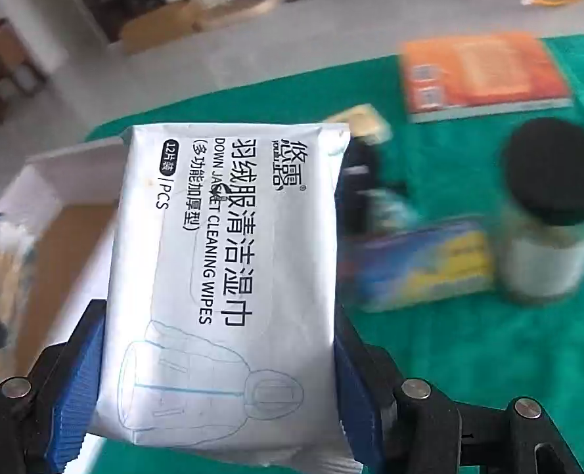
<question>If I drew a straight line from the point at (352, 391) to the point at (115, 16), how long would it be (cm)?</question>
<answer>359 centimetres</answer>
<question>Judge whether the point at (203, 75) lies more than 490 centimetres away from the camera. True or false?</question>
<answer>false</answer>
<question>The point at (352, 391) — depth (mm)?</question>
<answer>91 millimetres</answer>
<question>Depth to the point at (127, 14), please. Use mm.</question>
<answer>2772 millimetres</answer>
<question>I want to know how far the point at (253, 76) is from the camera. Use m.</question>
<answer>1.82 metres</answer>
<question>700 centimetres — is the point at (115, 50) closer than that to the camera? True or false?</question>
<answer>true</answer>
